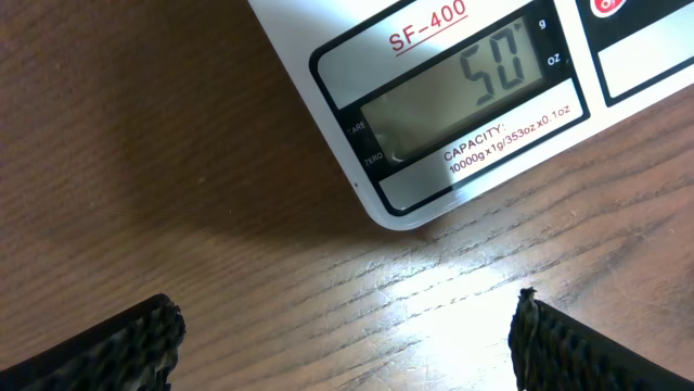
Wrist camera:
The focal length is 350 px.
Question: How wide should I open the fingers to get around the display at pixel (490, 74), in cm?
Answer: 2.0 cm

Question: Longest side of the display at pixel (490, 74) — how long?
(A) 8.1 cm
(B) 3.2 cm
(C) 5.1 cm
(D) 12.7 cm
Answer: (C) 5.1 cm

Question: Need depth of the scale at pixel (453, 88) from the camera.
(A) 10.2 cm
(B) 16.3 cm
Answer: (A) 10.2 cm

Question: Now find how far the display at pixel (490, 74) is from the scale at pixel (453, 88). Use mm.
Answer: 11 mm

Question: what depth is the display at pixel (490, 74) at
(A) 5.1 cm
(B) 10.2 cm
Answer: (B) 10.2 cm

